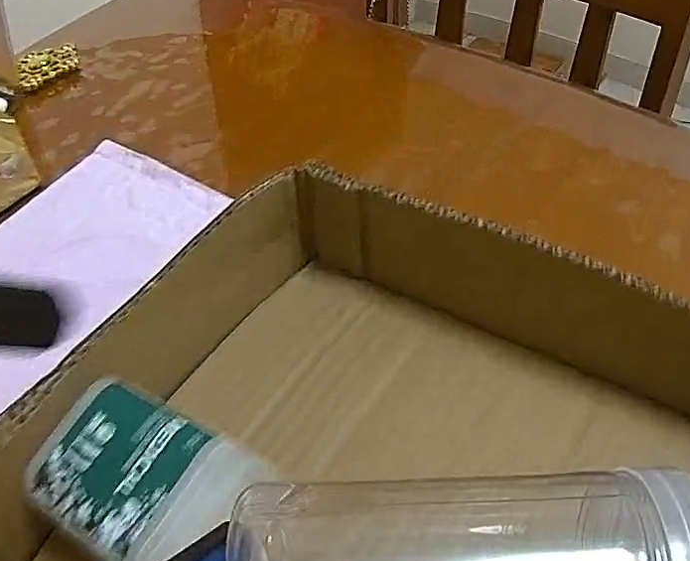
Q: Give me the range from the camera to the pink cloth at (106, 221).
(A) 18 inches
(B) 10 inches
A: (A) 18 inches
Q: Which is farther away in this picture, the glossy wooden table at (603, 161) or the cotton swab box at (131, 475)?
(A) the cotton swab box
(B) the glossy wooden table
A: (B) the glossy wooden table
Q: how far away is the cardboard box at (561, 271) from the camera in this shot
(A) 12 inches
(B) 19 inches
A: (A) 12 inches
Q: For this image, determine the depth of the point at (155, 157).
(A) 20 inches
(B) 10 inches
(C) 37 inches
(D) 71 inches
A: (A) 20 inches
Q: Depth reading at the point at (557, 191)?
(A) 18 inches
(B) 10 inches
A: (A) 18 inches
